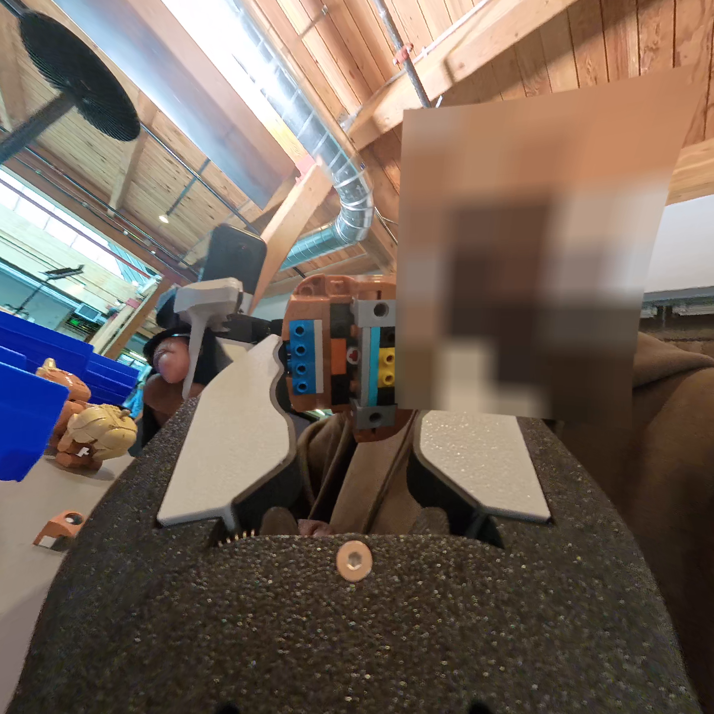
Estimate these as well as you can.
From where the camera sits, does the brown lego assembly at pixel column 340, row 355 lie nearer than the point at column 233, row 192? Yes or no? Yes
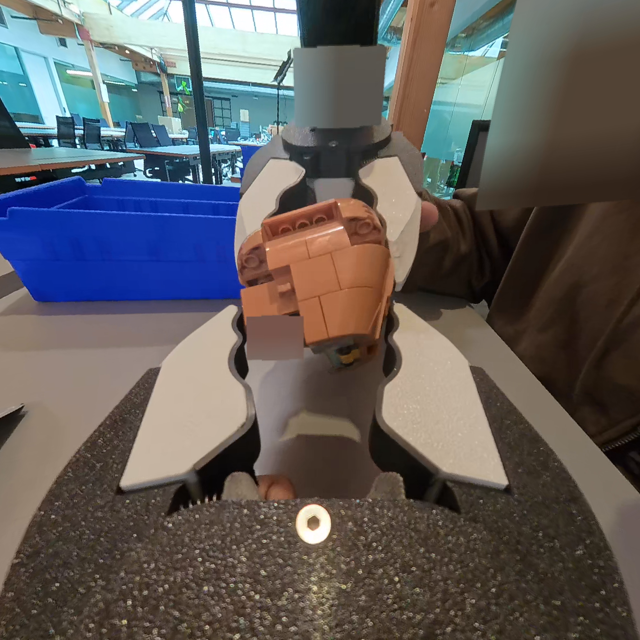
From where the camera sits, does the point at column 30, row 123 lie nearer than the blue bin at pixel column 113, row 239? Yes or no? No
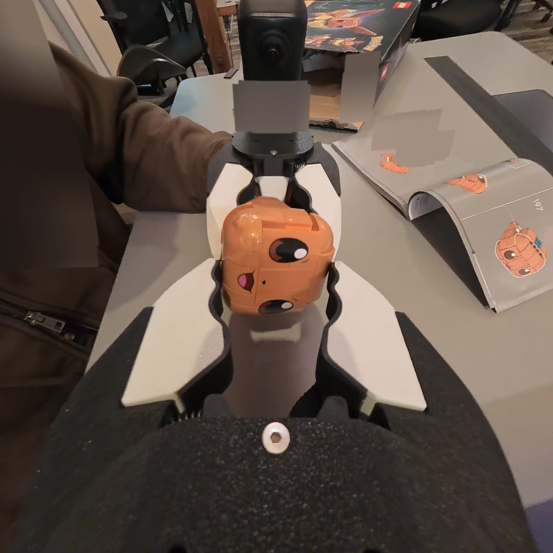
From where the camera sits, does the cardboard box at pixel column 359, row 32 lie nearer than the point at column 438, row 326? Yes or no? No
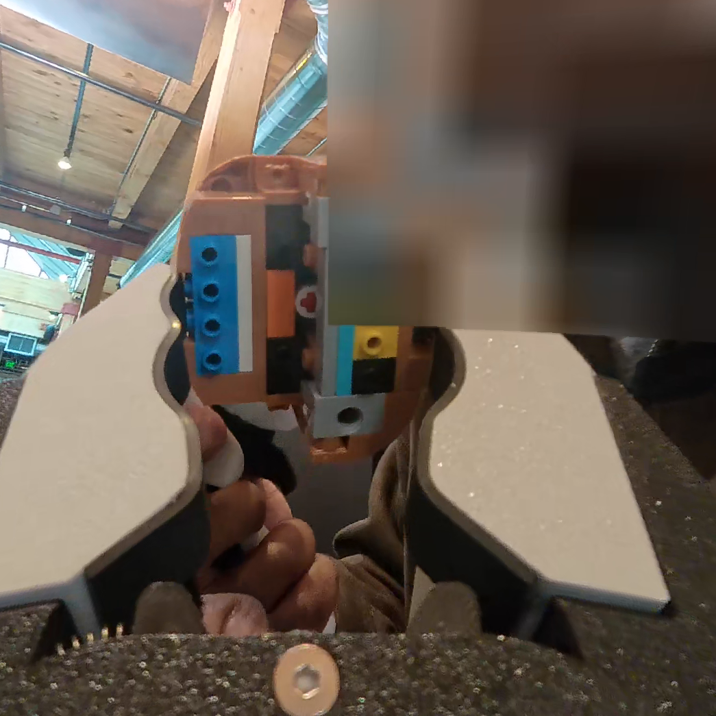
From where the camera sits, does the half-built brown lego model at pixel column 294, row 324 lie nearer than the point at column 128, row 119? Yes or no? Yes
